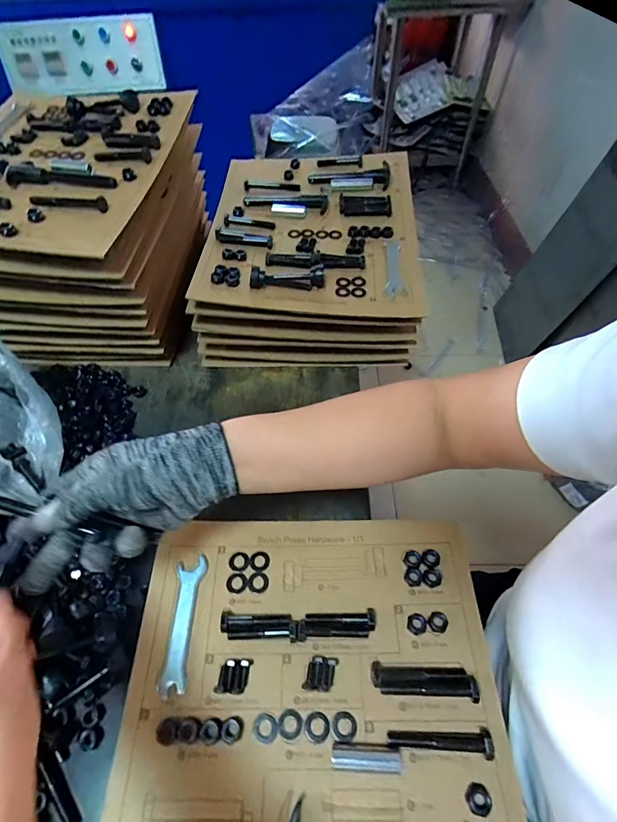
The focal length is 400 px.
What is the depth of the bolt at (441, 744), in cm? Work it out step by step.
Edge pixels: (387, 734), (494, 747)
Real span across the view ≈ 8.2 cm
Apparent span = √((494 - 387)² + (747 - 734)²) = 108 px
Depth = focal length × real span / apparent span = 400 × 8.2 / 108 = 30.4 cm
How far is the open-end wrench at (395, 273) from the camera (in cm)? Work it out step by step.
Edge pixels: (389, 241), (397, 296)
Real span across the view ≈ 7.6 cm
Apparent span = √((397 - 389)² + (296 - 241)²) = 56 px
Depth = focal length × real span / apparent span = 400 × 7.6 / 56 = 54.3 cm
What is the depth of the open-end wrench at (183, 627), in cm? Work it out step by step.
Edge pixels: (200, 556), (175, 695)
Real span across the view ≈ 12.8 cm
Apparent span = √((200 - 175)² + (695 - 556)²) = 141 px
Depth = focal length × real span / apparent span = 400 × 12.8 / 141 = 36.3 cm
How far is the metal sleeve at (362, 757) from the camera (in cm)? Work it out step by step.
Edge pixels: (331, 757), (401, 760)
Real span across the view ≈ 5.3 cm
Apparent span = √((401 - 331)² + (760 - 757)²) = 70 px
Depth = focal length × real span / apparent span = 400 × 5.3 / 70 = 30.3 cm
